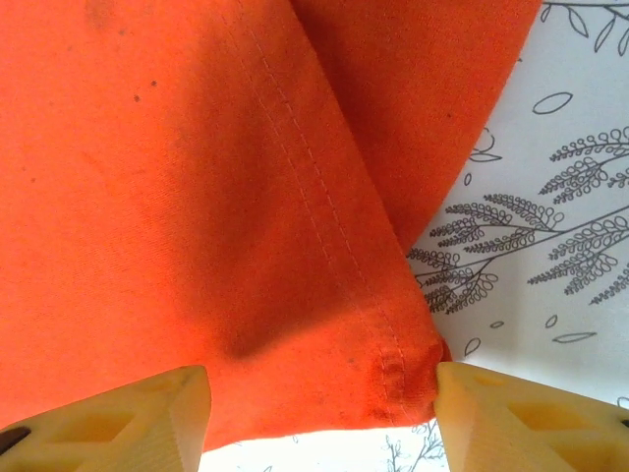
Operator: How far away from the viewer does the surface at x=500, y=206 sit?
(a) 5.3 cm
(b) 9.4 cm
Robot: (b) 9.4 cm
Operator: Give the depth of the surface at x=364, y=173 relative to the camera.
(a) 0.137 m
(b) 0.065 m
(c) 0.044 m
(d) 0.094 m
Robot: (d) 0.094 m
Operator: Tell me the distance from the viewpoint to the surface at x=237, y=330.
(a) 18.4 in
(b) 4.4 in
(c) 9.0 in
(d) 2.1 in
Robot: (b) 4.4 in
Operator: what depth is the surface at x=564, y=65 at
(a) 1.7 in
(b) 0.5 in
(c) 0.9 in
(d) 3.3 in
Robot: (d) 3.3 in
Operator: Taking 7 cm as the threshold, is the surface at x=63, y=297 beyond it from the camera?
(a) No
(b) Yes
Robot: (b) Yes
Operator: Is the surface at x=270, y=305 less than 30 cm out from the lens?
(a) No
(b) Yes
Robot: (b) Yes
